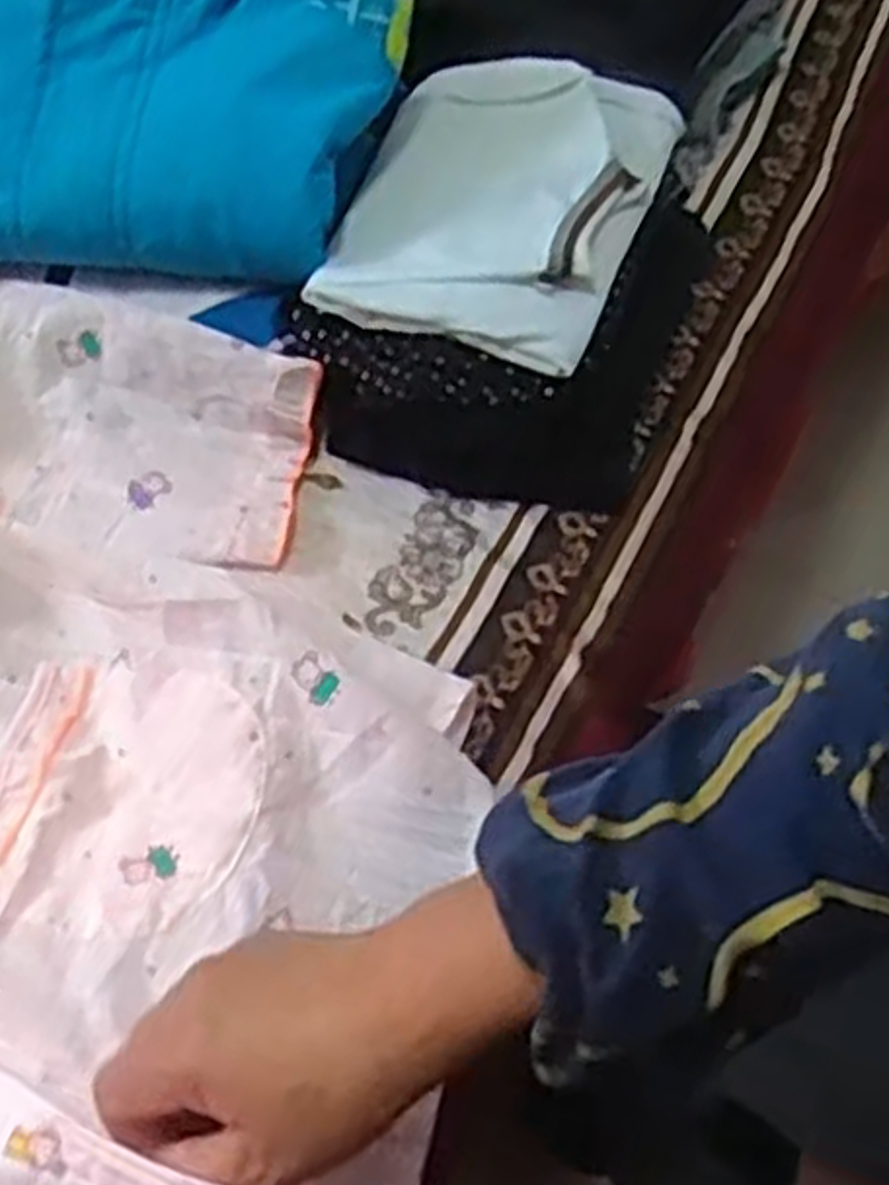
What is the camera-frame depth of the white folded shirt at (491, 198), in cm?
69.4
